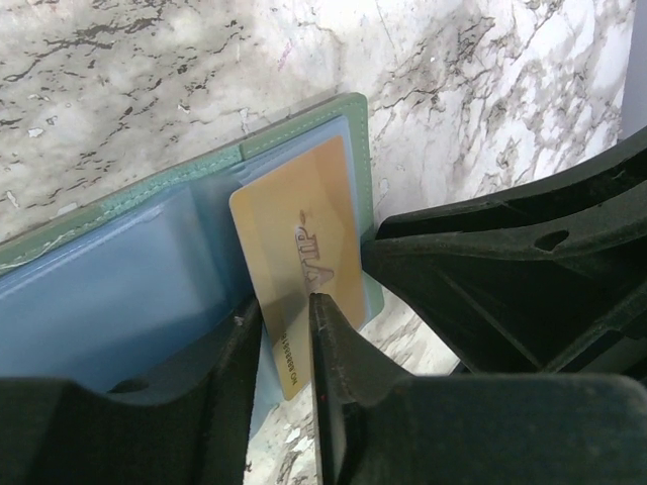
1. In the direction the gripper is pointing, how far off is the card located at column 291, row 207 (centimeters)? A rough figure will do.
Close to 2 centimeters.
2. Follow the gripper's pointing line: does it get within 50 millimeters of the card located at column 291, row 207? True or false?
true
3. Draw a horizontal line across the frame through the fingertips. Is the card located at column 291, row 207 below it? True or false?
False.
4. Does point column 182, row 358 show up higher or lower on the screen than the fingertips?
Point column 182, row 358 is lower in the shot.
